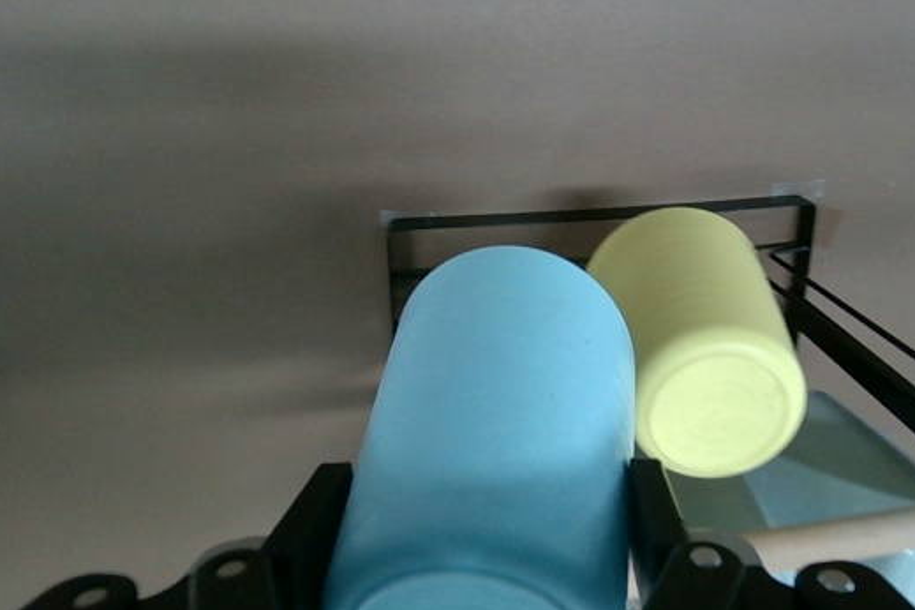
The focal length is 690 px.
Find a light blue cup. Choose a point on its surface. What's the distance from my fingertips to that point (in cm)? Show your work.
Where the fingertips would meet: pixel (491, 489), depth: about 16.4 cm
Light blue cup: pixel (483, 536), depth: about 11.0 cm
Forward = object depth - fingertip depth = 11.0 - 16.4 = -5.4 cm
Right of the fingertips: about 0.2 cm
Down from the fingertips: about -1.3 cm
Total distance = sqrt(forward^2 + right^2 + down^2) = sqrt((-5.4)^2 + 0.2^2 + (-1.3)^2) = 5.6 cm
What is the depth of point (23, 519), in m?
0.357
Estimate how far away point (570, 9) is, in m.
0.325
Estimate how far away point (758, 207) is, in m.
0.382
